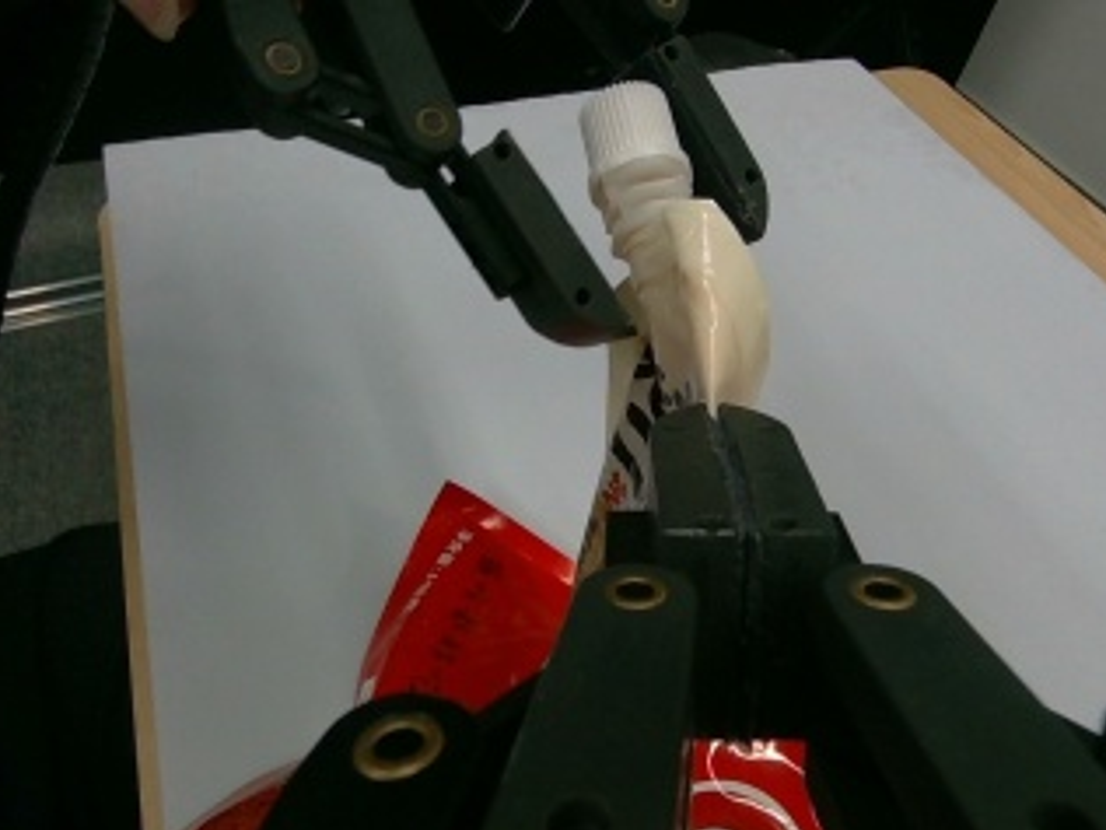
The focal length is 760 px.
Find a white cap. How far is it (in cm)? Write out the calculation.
Location: (628, 131)
Opposite edges: (586, 137), (668, 122)
Size in pixels = √((668 - 586)² + (137 - 122)²) = 83 px
True size ≈ 1.4 cm
Distance from the camera = focal length · true size / size in pixels = 760 · 1.4 / 83 = 12.8 cm
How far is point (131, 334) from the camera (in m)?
0.34
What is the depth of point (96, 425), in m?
1.00
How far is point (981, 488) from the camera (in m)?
0.34
